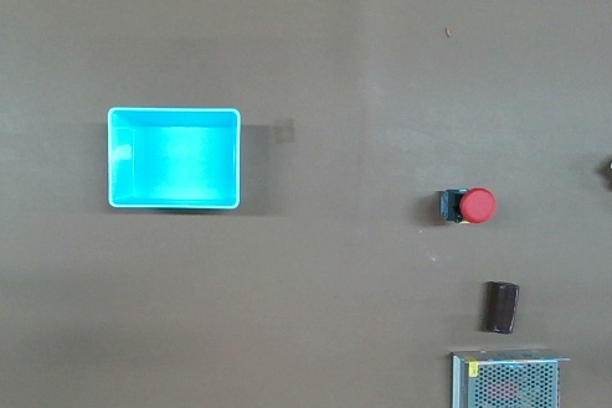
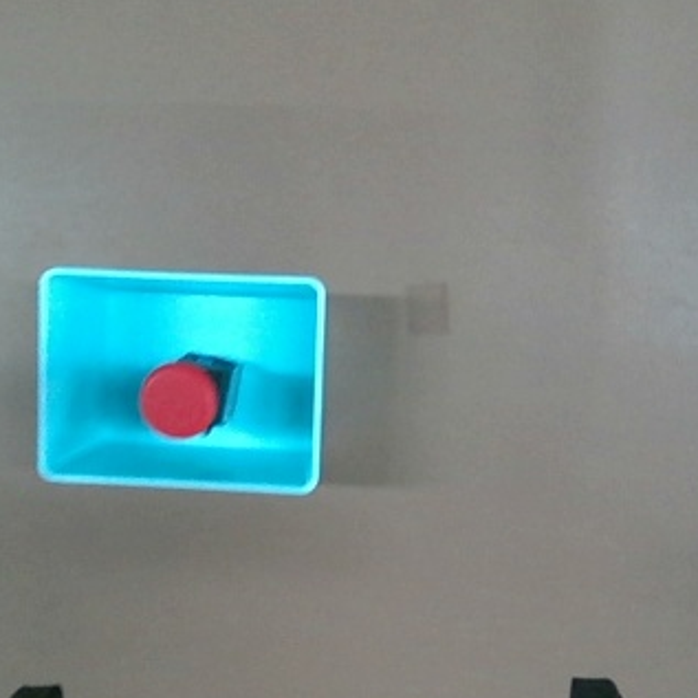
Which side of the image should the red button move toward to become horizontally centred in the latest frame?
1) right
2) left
1
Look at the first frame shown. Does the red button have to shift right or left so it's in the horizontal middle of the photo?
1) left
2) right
1
